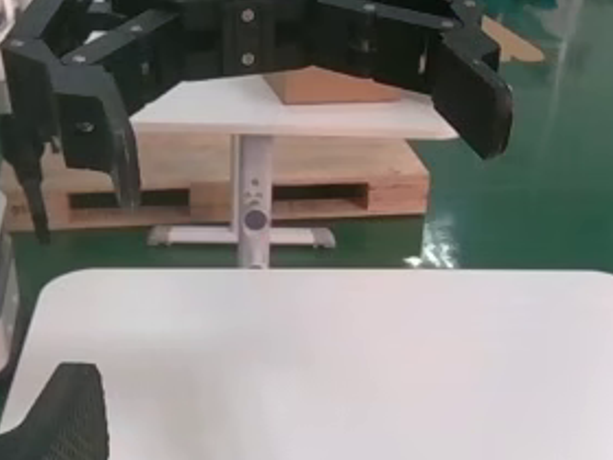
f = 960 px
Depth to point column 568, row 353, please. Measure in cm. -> Roughly 76.9 centimeters.
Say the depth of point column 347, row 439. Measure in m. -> Roughly 0.689 meters.
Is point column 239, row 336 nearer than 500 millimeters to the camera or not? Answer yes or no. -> No.
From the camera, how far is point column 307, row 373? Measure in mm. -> Roughly 760 millimeters.
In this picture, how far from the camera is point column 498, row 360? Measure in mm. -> Roughly 765 millimeters.
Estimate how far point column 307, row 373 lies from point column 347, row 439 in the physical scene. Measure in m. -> Roughly 0.086 meters.
